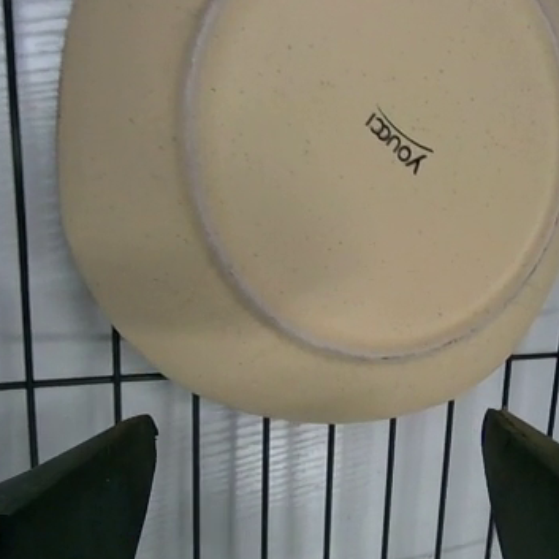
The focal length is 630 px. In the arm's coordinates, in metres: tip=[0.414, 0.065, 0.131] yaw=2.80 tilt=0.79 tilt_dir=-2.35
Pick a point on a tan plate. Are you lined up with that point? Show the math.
Tan plate: pixel (319, 384)
Spot straight below the gripper: (257, 381)
Offset right in the picture: about 0.021 m
Offset up in the picture: about -0.003 m
Picture right, in the arm's axes = (cos(yaw), sin(yaw)) = (cos(2.80), sin(2.80)) = (-0.942, 0.335)
Picture up, in the arm's axes = (-sin(yaw), cos(yaw)) = (-0.335, -0.942)
Move = offset right * picture right + offset up * picture up = 0.021 * (-0.942, 0.335) + (-0.003) * (-0.335, -0.942) = (-0.019, 0.010) m
Target = tip + move = (0.414, 0.065) + (-0.019, 0.010) = (0.395, 0.075) m
Distance to move = sqrt((-0.019)^2 + 0.010^2) = 0.021 m
Lined up (within 0.02 m)? 0.021 >= 0.02, so no
